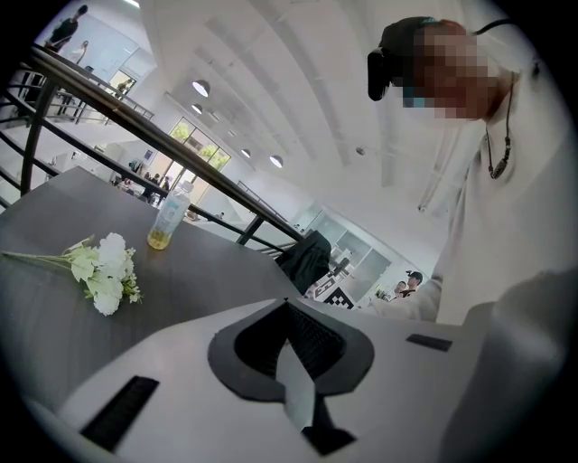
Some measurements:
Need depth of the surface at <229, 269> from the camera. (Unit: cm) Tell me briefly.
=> Looking through the camera, the surface at <229, 269> is about 53.1 cm away.
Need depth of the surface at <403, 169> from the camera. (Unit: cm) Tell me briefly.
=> Looking through the camera, the surface at <403, 169> is about 236.9 cm away.
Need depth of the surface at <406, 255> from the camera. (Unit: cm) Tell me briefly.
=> Looking through the camera, the surface at <406, 255> is about 245.6 cm away.
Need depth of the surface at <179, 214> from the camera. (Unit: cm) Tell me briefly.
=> Looking through the camera, the surface at <179, 214> is about 31.2 cm away.
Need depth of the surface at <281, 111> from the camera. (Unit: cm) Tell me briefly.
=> Looking through the camera, the surface at <281, 111> is about 331.4 cm away.
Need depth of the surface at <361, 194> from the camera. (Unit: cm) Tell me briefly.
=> Looking through the camera, the surface at <361, 194> is about 359.0 cm away.
